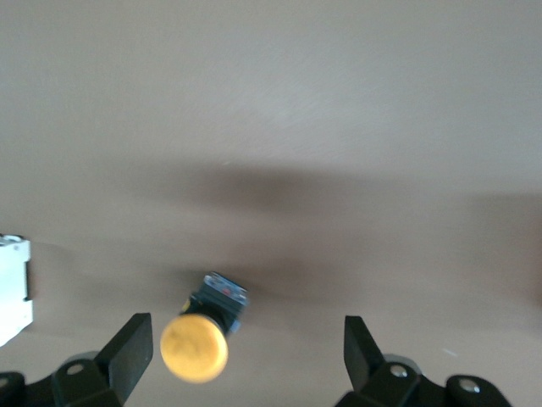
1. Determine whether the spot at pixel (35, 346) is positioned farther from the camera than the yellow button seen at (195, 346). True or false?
True.
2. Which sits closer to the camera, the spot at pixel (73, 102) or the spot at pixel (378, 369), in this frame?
The spot at pixel (378, 369).
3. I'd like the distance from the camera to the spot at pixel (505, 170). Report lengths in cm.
24.4 centimeters.
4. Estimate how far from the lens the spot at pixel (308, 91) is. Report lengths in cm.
23.7 centimeters.
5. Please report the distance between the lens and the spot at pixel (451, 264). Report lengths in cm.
25.8 centimeters.
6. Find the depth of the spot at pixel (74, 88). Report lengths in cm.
24.1 centimeters.
